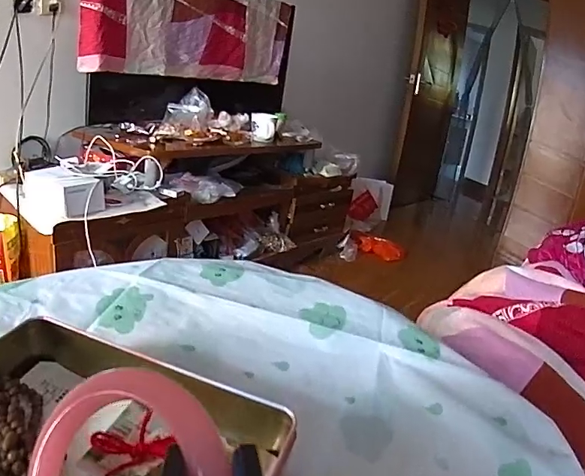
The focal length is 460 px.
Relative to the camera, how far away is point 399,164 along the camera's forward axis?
321.4cm

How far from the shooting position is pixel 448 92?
11.706 ft

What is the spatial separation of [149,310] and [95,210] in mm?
829

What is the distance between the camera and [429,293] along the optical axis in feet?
6.966

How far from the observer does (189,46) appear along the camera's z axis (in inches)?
60.19

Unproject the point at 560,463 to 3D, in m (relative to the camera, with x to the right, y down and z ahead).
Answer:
(0.224, 0.159, 0.291)

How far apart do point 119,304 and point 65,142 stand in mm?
1291

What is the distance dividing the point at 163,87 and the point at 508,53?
4.016 metres

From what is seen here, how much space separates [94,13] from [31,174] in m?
0.541

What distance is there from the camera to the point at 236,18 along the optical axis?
5.391ft

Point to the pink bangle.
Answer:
(70, 431)

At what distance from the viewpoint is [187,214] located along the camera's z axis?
143.6cm

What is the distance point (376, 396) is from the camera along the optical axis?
342 mm

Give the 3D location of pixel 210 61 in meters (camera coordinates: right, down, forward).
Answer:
(-0.274, -0.672, 1.625)

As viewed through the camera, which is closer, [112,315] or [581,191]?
[112,315]

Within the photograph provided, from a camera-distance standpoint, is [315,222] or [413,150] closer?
[315,222]

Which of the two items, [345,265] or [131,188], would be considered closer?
[131,188]

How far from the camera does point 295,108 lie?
2268 millimetres
